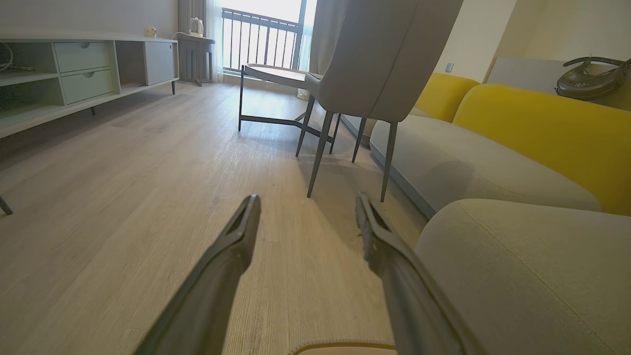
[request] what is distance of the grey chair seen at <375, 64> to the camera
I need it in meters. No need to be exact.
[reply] 0.89
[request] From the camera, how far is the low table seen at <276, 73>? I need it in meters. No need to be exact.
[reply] 1.55
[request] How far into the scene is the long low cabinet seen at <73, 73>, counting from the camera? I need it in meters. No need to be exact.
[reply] 1.24
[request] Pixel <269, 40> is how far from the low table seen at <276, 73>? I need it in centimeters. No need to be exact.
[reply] 264
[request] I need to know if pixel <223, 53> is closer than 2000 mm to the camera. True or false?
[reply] False.
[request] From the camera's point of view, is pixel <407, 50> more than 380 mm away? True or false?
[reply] True.
